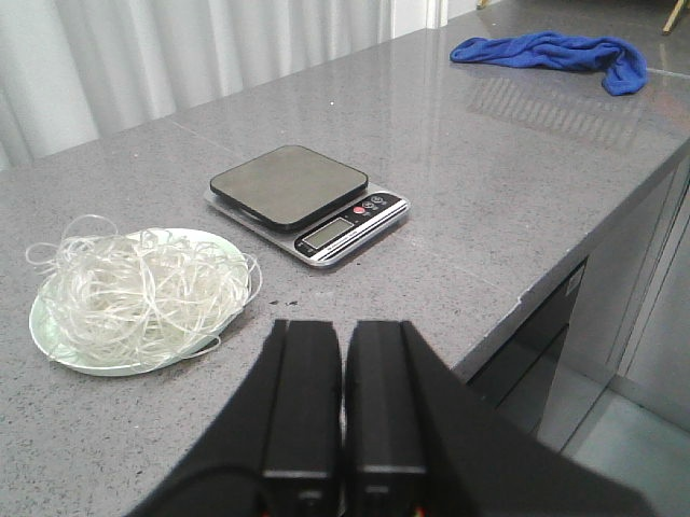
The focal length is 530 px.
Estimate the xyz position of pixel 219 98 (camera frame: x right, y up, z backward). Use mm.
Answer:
(-217, 234, -912)

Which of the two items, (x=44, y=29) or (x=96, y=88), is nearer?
(x=44, y=29)

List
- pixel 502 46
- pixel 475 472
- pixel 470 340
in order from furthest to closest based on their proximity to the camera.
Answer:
pixel 502 46 > pixel 470 340 > pixel 475 472

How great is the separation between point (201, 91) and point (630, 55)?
729 millimetres

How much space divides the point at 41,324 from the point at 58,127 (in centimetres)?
41.2

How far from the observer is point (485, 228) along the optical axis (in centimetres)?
56.2

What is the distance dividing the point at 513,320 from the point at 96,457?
13.56 inches

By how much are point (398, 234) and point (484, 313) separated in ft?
0.455

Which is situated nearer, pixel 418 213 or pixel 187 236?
pixel 187 236

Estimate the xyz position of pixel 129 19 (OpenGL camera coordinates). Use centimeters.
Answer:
(-30.8, 30.7, -76.1)

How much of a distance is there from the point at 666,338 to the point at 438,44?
0.846 m

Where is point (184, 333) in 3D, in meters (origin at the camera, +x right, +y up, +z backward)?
(-0.124, -0.076, -0.409)

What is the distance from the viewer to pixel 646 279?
1.193m

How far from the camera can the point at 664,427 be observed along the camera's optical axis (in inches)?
52.57

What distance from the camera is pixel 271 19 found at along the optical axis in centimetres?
94.1

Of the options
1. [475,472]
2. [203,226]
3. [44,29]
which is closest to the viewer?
[475,472]

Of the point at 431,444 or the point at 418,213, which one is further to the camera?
the point at 418,213

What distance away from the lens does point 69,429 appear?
380 mm

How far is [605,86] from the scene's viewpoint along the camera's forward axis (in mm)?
873

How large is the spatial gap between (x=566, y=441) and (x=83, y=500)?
1.254 meters

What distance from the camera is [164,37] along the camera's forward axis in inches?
31.93

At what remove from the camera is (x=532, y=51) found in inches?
38.53

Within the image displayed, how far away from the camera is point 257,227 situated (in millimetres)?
545
